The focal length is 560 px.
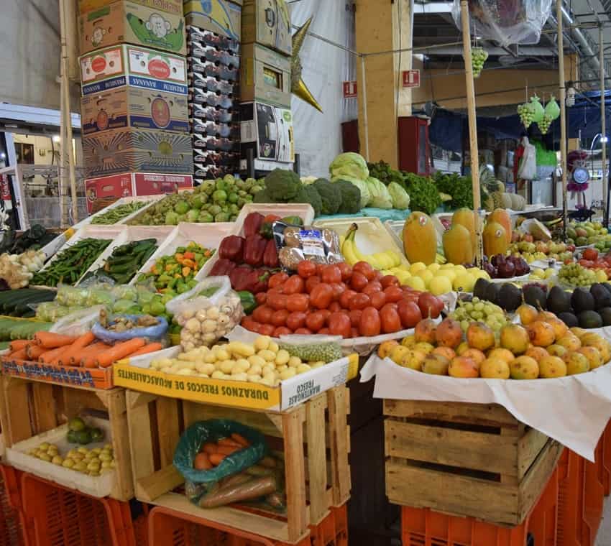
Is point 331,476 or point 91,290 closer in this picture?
point 331,476

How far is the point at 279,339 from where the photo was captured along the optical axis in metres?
2.60

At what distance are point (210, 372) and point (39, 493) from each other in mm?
1156

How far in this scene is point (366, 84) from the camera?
355 inches

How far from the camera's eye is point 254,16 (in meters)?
6.29

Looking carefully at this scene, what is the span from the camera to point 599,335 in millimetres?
2504

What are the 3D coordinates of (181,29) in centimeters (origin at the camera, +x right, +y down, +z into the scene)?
(-119, -234, 540)

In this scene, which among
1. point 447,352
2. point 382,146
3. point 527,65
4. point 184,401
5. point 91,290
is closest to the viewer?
point 447,352

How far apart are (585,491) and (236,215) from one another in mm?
2727

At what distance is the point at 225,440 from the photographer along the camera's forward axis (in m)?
2.34

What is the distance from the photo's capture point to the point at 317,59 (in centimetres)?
823

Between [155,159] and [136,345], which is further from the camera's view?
[155,159]

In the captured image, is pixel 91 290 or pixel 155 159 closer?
pixel 91 290

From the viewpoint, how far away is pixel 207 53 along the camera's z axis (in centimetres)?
579

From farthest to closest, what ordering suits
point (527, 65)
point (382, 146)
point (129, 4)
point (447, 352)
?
point (527, 65) > point (382, 146) > point (129, 4) > point (447, 352)

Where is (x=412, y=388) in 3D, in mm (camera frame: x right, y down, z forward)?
(390, 422, 2061)

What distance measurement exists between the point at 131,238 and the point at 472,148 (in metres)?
2.53

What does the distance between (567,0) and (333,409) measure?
11448 millimetres

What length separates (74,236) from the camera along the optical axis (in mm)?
4496

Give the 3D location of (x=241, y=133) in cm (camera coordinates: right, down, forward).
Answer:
(-73, -157, 636)

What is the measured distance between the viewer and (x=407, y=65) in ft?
29.3

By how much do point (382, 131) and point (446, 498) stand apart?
24.8ft

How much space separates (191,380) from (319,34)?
735 centimetres
